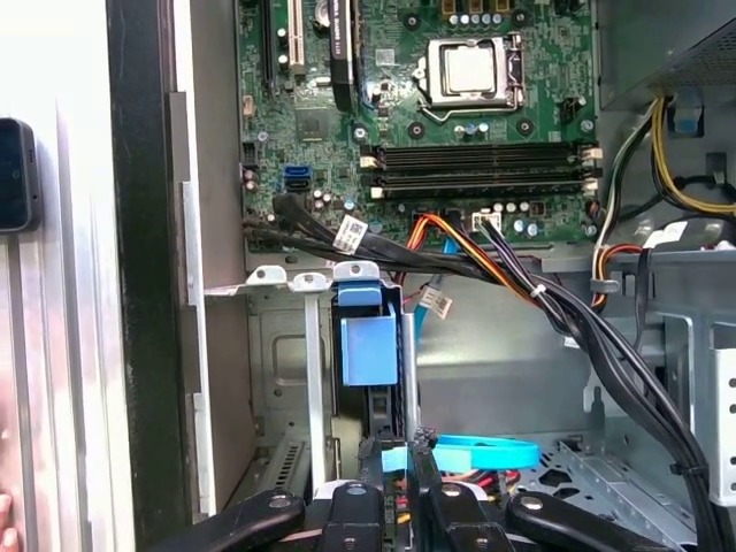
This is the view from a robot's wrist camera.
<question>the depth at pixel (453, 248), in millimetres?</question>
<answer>278</answer>
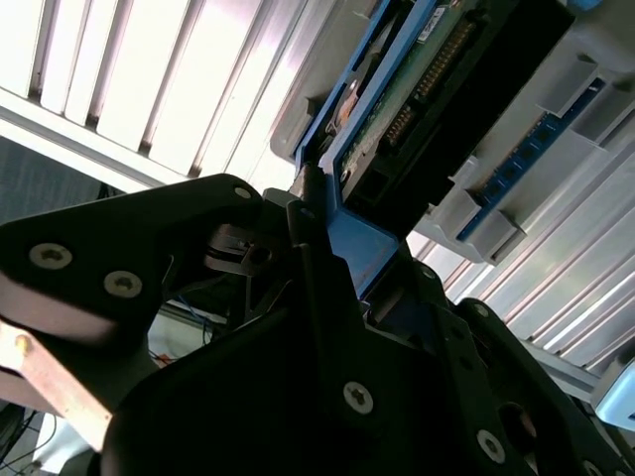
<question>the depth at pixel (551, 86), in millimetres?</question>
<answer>259</answer>
